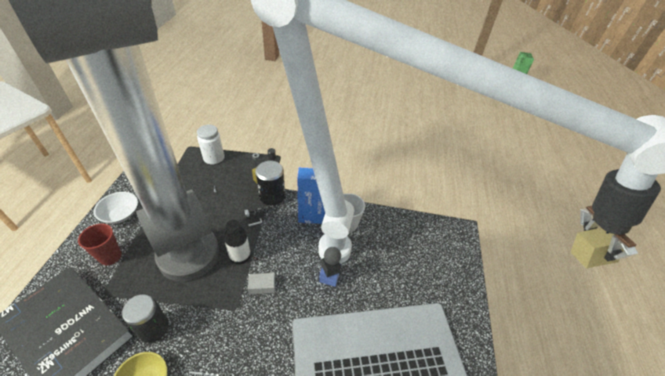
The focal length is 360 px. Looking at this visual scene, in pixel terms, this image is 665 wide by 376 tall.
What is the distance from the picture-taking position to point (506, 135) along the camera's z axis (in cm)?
241.4

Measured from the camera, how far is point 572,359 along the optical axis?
55.75 inches

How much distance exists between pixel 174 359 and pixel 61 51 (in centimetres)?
59.7

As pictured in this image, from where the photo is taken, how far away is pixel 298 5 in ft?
1.569

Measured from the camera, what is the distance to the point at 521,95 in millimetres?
506

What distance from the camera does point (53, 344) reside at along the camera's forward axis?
694 millimetres

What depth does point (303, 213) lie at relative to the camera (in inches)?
37.05

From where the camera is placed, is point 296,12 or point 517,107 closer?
point 296,12

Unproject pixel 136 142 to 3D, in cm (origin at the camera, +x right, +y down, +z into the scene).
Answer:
(-28.7, -6.6, 52.2)

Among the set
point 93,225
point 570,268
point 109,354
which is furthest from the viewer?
point 570,268

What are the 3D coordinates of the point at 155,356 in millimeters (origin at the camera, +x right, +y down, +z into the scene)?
(-344, 329, 696)

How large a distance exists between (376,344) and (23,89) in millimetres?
2537

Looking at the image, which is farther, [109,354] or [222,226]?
[222,226]

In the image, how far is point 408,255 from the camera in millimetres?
916

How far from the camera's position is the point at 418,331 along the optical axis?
2.527 ft

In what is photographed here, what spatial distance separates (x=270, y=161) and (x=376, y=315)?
47.4 centimetres

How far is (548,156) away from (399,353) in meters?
2.057
